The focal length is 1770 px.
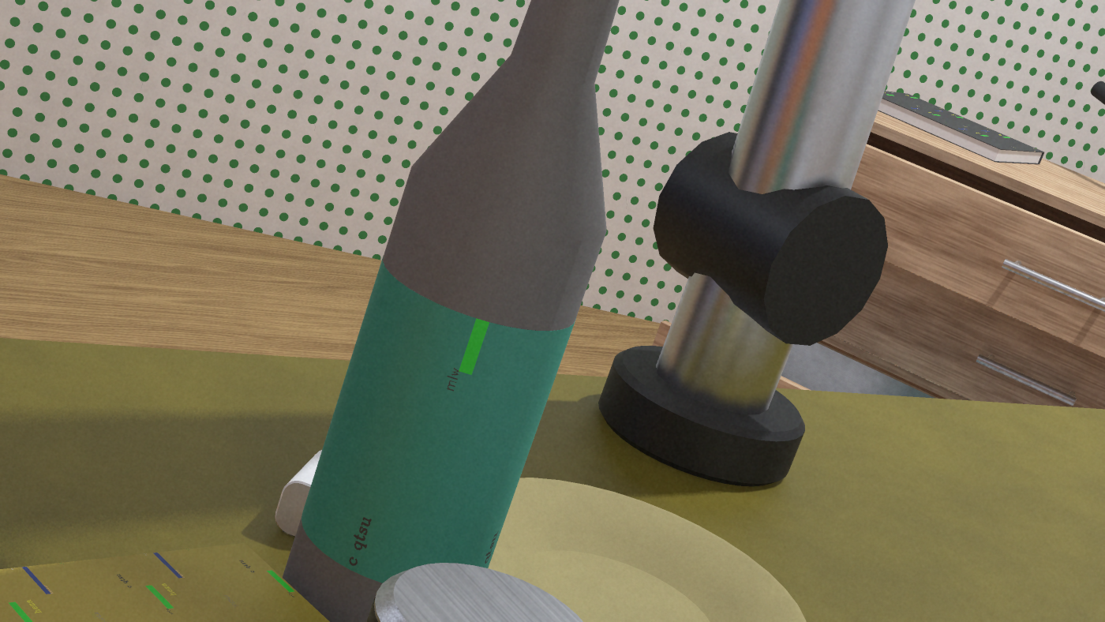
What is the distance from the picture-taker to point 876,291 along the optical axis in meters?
2.20

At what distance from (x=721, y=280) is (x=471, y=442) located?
35.9 cm

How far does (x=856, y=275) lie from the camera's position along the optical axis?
984mm

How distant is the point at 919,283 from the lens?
217.6 cm

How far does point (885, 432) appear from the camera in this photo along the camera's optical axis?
1.18 meters

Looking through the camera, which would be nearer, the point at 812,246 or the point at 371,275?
the point at 812,246

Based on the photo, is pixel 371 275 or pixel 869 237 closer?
pixel 869 237

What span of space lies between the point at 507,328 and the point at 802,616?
24.9 cm

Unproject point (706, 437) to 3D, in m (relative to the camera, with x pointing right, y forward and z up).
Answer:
(0.085, 0.976, -0.070)

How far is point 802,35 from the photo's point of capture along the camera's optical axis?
937 millimetres

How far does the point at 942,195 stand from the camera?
81.03 inches

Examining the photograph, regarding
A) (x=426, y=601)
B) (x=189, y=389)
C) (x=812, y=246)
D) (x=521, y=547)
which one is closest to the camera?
(x=426, y=601)

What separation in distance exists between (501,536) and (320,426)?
0.13 meters

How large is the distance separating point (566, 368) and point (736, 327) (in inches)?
83.73

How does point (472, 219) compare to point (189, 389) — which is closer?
point (472, 219)

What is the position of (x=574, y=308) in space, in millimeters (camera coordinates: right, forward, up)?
(8, 653, 1)

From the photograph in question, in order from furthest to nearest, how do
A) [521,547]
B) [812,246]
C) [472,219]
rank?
[812,246]
[521,547]
[472,219]

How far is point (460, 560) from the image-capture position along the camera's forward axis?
2.193 feet

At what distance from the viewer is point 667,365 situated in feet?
3.32

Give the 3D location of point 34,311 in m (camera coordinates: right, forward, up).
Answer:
(-0.751, 2.572, -0.001)

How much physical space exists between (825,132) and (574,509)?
0.831 feet

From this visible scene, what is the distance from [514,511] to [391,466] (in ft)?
0.61

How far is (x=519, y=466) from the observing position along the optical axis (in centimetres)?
67.2
